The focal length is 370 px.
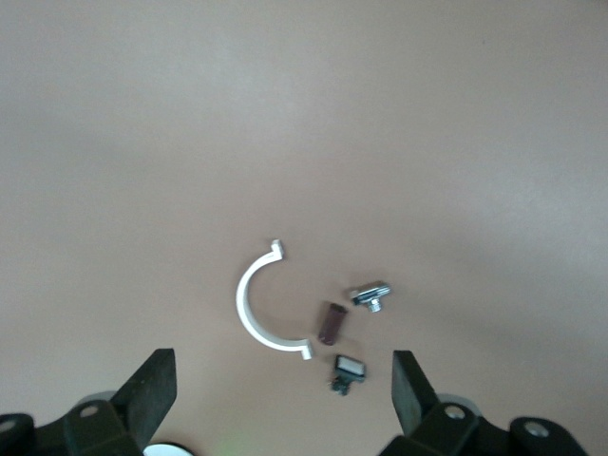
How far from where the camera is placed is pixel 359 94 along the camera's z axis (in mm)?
529

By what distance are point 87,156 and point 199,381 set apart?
42.5 centimetres

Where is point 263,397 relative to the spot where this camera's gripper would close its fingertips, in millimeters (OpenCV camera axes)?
(-66, 229, 480)

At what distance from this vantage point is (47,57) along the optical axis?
563 millimetres

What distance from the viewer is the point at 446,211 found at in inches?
21.60

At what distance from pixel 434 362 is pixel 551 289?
0.692 ft

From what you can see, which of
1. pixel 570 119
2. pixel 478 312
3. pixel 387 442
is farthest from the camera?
pixel 387 442

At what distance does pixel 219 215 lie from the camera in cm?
58.6

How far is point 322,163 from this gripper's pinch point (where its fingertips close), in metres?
0.424

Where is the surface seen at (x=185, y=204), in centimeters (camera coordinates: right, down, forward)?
(-19.4, -4.4, 58.8)

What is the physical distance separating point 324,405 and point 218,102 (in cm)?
52.8

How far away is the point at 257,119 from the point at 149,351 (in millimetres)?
443

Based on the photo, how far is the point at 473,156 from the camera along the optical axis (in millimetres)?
529

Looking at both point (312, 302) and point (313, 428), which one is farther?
point (313, 428)

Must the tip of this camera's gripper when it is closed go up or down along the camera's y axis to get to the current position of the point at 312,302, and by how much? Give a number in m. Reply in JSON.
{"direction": "down", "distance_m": 0.052}

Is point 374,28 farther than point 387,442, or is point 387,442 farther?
point 387,442

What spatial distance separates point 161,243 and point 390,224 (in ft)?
1.217

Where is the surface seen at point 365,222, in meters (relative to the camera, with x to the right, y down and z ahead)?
(0.089, -0.014, 0.565)

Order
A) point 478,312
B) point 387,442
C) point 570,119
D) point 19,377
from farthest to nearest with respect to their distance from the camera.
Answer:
point 19,377 > point 387,442 > point 478,312 > point 570,119

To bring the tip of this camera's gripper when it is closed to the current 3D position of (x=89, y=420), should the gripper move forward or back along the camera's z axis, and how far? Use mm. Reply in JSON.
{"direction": "back", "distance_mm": 60}

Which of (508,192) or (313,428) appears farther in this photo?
(313,428)

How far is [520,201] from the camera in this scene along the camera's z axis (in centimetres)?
53.5

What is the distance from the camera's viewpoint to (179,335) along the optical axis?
0.637 metres

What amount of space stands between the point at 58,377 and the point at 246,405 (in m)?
0.360

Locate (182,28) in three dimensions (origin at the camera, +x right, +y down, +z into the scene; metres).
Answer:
(-0.182, -0.299, 0.535)

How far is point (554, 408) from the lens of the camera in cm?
59.4

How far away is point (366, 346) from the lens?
1.984 ft
